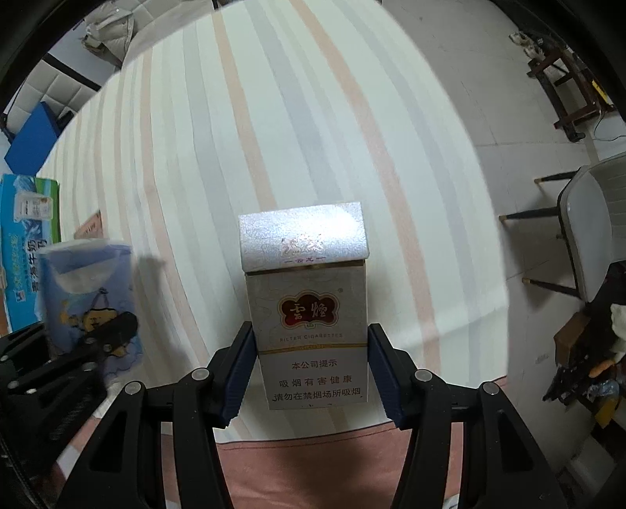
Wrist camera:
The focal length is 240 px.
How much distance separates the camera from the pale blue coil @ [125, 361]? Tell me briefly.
I can't spot any pale blue coil.

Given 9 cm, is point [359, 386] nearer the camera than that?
No

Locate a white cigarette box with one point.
[308, 313]

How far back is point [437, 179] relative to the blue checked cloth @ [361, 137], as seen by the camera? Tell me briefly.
I don't see a blue checked cloth.

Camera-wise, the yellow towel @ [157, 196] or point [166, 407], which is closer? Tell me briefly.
I can't spot any yellow towel.

